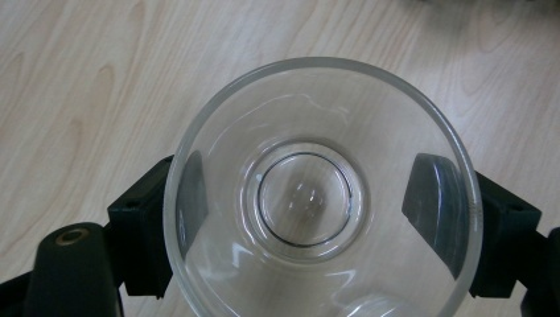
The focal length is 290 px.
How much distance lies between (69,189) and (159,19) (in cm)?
13.0

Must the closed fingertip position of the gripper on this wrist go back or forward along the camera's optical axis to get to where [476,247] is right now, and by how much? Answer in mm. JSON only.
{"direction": "back", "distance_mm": 45}

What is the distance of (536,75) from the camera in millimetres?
176

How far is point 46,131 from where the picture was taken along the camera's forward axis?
193 millimetres

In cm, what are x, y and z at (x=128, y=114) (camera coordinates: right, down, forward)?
(-10.1, -3.0, 19.0)

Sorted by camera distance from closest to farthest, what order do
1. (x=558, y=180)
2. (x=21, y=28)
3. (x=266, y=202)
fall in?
1. (x=266, y=202)
2. (x=558, y=180)
3. (x=21, y=28)

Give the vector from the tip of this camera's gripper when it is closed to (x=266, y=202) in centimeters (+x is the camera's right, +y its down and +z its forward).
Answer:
(-1.6, 1.3, 2.0)

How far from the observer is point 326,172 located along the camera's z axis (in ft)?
0.44

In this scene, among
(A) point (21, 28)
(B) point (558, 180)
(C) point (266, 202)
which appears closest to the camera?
(C) point (266, 202)

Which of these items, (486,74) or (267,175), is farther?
(486,74)

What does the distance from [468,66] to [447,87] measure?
0.02 m

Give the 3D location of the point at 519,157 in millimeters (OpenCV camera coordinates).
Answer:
(144, -1, 171)

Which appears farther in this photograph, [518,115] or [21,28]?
[21,28]

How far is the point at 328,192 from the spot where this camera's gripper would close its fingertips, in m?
0.03

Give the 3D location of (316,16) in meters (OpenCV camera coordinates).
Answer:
(0.024, -0.095, 0.190)

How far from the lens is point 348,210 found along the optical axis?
0.13 metres

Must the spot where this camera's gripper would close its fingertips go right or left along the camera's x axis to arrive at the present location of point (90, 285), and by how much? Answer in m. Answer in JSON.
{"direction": "left", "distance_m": 0.043}

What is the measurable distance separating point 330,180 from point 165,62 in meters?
0.14

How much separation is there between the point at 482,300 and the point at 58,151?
10.99 inches

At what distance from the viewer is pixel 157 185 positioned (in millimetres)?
74

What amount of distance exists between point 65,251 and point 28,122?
19.2 cm

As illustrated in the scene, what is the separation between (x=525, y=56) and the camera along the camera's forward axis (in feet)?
0.58

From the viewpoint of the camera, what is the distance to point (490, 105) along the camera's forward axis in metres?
0.18

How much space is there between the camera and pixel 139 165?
0.610 feet

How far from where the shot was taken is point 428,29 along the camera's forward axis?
0.604ft

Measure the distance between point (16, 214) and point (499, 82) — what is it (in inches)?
12.65

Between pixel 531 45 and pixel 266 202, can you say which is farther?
pixel 531 45
